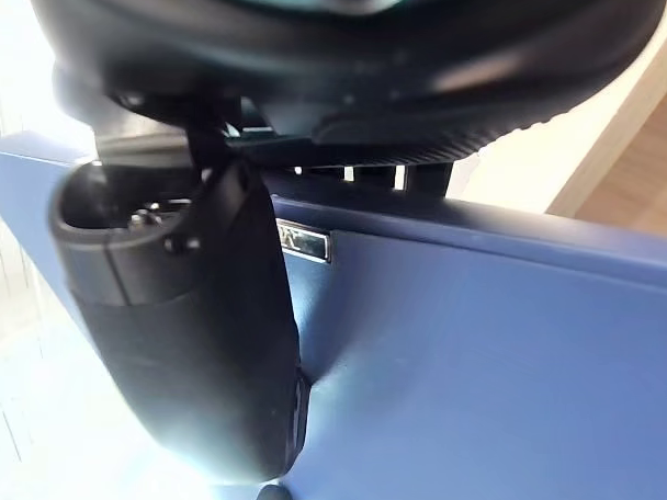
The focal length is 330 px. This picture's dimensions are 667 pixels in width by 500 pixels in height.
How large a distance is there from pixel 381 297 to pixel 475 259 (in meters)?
0.026

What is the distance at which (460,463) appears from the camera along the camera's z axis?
4.22 inches

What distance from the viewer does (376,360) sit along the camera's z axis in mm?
98

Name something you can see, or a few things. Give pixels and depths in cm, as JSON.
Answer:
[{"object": "blue cover", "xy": [483, 362], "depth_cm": 8.5}]

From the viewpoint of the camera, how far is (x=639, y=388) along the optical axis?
74 millimetres

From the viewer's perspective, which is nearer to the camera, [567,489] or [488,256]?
[488,256]

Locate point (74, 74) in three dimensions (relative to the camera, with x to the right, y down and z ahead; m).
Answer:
(-0.039, -0.026, 0.050)

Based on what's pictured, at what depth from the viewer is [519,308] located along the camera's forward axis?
0.245 ft

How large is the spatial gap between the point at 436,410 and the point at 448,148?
7.7 centimetres

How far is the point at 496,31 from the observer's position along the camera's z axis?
0.136 ft

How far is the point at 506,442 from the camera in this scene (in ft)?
0.314

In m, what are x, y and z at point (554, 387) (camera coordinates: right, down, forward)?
(0.055, 0.034, 0.081)

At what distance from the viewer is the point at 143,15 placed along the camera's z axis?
41 mm

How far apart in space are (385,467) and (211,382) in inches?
3.61

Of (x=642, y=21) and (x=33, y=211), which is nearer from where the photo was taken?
(x=642, y=21)

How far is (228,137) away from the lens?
6.8 cm

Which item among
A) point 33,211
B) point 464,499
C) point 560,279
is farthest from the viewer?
point 33,211

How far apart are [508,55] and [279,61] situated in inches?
1.20
